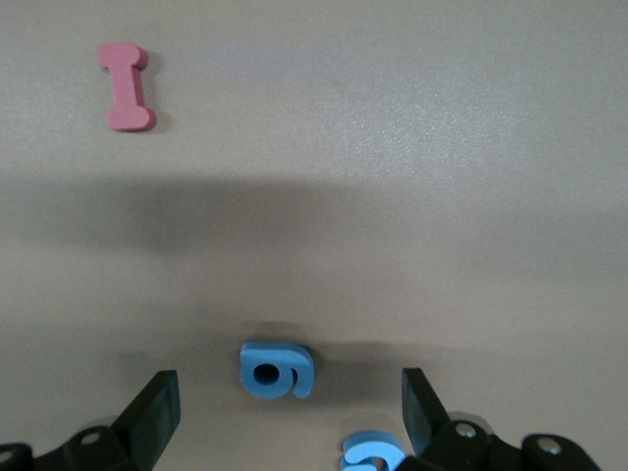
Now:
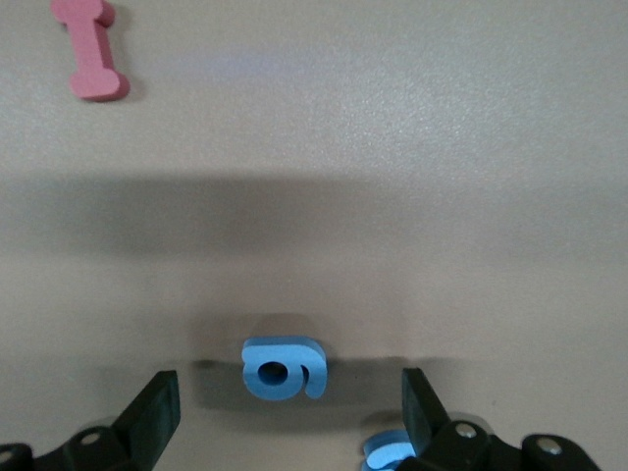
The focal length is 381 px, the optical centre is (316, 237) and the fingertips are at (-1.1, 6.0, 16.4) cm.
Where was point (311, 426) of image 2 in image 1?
[297, 422]
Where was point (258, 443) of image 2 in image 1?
[249, 435]
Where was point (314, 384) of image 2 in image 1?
[301, 385]
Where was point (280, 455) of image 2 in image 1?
[268, 447]
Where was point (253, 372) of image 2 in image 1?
[249, 372]
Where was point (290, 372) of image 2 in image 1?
[281, 373]
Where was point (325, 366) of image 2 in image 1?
[312, 370]
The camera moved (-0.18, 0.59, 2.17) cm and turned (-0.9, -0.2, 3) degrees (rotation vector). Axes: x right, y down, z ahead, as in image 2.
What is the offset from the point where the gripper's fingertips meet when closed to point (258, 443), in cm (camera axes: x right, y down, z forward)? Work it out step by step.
In image 1: (249, 435)
Lens distortion: small
Corrected for the turn = (249, 435) rotated by (0.9, 0.2, -3) degrees = (261, 431)
Disparity in y = 431 - 443 = -12 px
Pixels from centre = 431 - 237 = 194 px
Depth = (focal length * move down - pixels from centre * move ahead) / disparity = (381 * 0.59 - 194 * 2.17) / (-12) = (224.79 - 420.98) / (-12) = -196.19 / (-12) = 16.3 cm
Right of the camera = (x - centre x) * depth / focal length = (258 - 316) * 16.3 / 381 = -2.5 cm
Down from the camera = (y - centre y) * depth / focal length = (443 - 237) * 16.3 / 381 = 8.8 cm
From the fingertips = (right, down, depth) - fingertips = (-2.5, 8.8, 16.3) - (-1.1, 6.0, 16.4) = (-1.4, 2.8, -0.1) cm
Would closing now pinch that exact spot? no
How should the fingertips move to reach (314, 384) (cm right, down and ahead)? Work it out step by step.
In image 1: (301, 385)
Lens distortion: small
Corrected for the turn = (301, 385) rotated by (0.9, 0.2, -3) degrees = (310, 379)
Disparity in y = 379 - 384 = -5 px, too small to triangulate
Estimated depth ~ 14.6 cm
Right of the camera = (x - centre x) * depth / focal length = (314 - 316) * 14.6 / 381 = -0.1 cm
Down from the camera = (y - centre y) * depth / focal length = (384 - 237) * 14.6 / 381 = 5.6 cm
From the fingertips = (right, down, depth) - fingertips = (-0.1, 5.6, 14.6) - (-1.1, 6.0, 16.4) = (1.0, -0.4, -1.8) cm
Would closing now pinch that exact spot? yes
